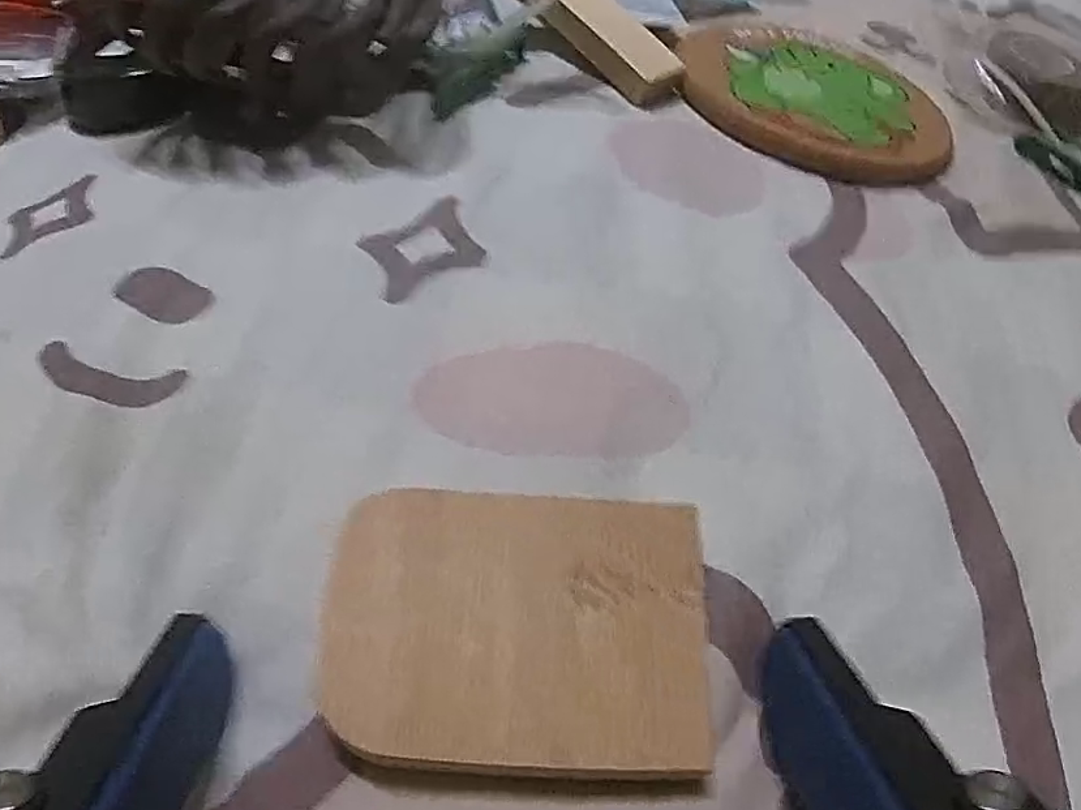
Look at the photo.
How wide should I open the fingers to get around the wooden block at (x=494, y=633)?

53 millimeters

For this image, determine the depth of the wooden block at (x=494, y=633).

107 millimeters

